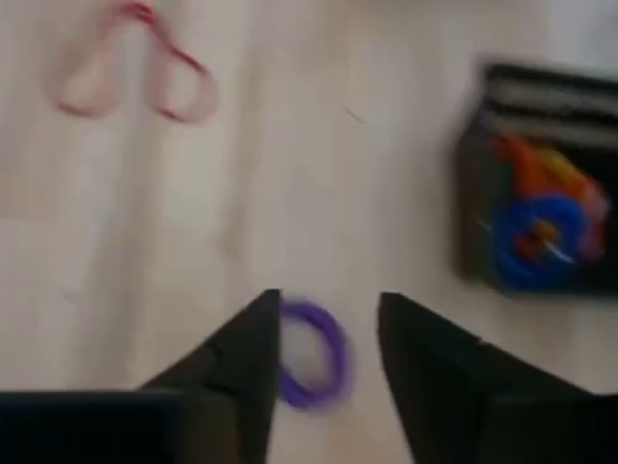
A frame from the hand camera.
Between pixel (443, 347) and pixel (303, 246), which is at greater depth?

Pixel (303, 246)

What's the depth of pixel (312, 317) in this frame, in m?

About 0.20 m

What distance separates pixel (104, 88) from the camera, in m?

About 0.21 m

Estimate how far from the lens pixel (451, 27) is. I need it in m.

About 0.26 m

